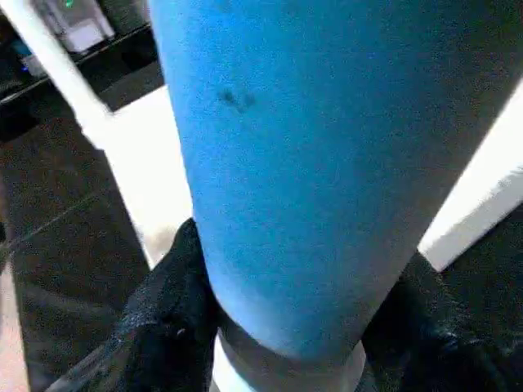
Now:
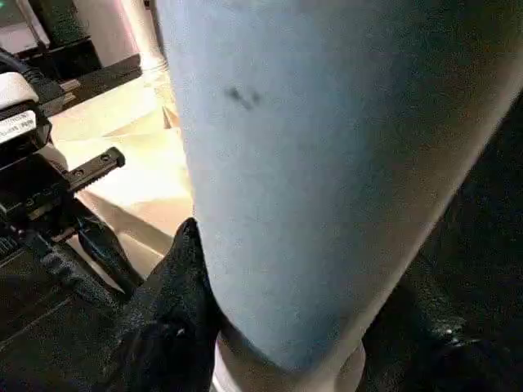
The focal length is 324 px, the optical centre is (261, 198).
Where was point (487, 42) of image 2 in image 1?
on the gripper
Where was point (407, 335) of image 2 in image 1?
on the gripper
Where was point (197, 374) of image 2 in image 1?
on the gripper
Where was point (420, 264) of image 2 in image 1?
on the gripper
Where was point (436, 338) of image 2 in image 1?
on the gripper
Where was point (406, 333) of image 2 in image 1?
on the gripper
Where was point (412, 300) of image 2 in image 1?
on the gripper
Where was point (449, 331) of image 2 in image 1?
on the gripper
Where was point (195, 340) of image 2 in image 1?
on the gripper
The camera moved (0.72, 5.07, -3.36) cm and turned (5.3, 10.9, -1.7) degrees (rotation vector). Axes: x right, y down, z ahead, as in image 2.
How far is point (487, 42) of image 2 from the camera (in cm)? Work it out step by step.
In image 1: it moves with the camera, so can't triangulate
Estimated depth ≈ 3.6 cm
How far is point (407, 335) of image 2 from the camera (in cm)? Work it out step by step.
In image 1: it moves with the camera, so can't triangulate
Estimated depth ≈ 7.3 cm
